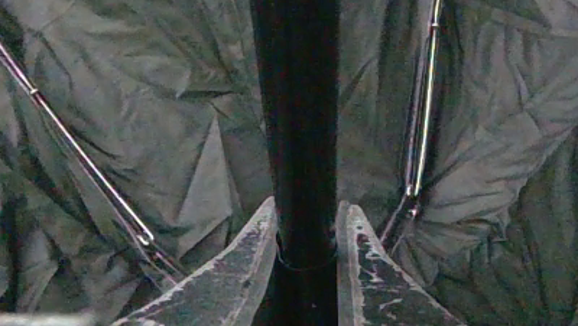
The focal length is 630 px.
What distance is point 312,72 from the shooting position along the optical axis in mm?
72

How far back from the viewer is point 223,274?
0.10 meters

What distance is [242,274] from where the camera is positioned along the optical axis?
9.8 centimetres

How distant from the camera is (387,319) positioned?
0.264 feet
